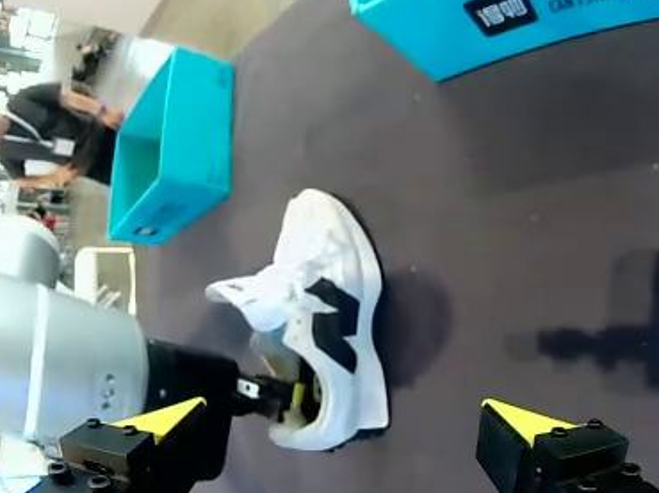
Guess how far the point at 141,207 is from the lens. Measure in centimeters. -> about 63.6 cm
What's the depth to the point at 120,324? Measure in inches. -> about 8.2 in
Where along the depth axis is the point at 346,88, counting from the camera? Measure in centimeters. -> about 47.2 cm
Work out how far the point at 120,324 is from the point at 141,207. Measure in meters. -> about 0.495 m
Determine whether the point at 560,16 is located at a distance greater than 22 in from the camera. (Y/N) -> N
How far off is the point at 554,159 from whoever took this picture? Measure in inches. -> about 11.2 in
